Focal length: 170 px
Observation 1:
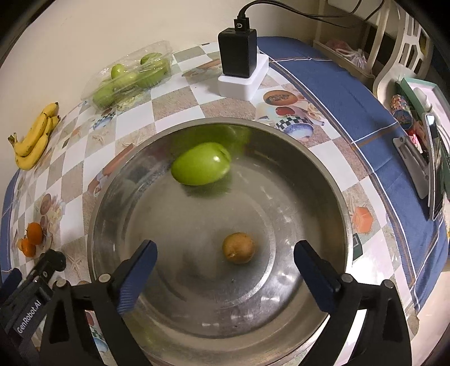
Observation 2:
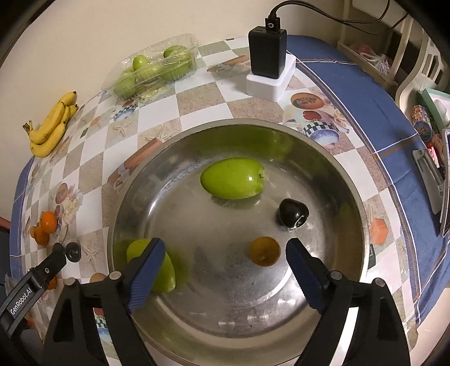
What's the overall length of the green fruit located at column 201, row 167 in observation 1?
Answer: Maybe 2.1 inches.
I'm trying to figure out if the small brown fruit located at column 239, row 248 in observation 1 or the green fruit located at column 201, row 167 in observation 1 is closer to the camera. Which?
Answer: The small brown fruit, it seems.
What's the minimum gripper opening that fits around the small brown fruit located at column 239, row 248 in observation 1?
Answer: My estimate is 1.0 inches.
